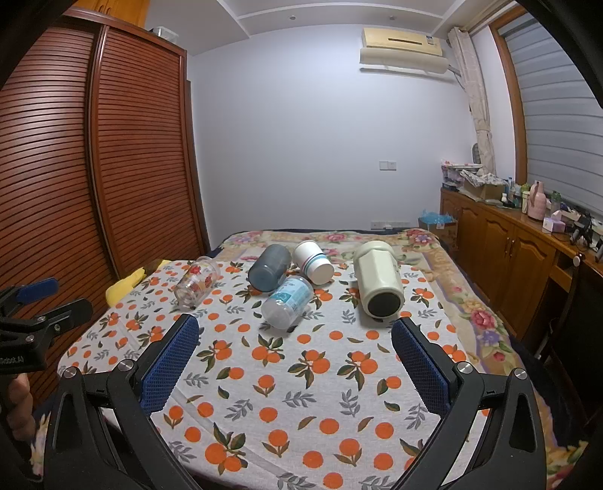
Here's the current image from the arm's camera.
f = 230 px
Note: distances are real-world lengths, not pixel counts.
Euclidean distance the spot at (316, 93) to the spot at (285, 372) ... 90.9 inches.
the spot at (337, 442) or the spot at (357, 99) farther away ... The spot at (357, 99).
distance from camera to the spot at (285, 372) ... 10.9 inches.
measured depth of the spot at (316, 93) ... 73.2 inches.
depth reading for the spot at (149, 242) ... 39.0 inches.
the spot at (202, 147) z-depth ... 86.9 inches.
the spot at (402, 432) distance from lens ... 6.8 inches.
direct distance the spot at (357, 99)–the spot at (337, 442) ... 94.1 inches.
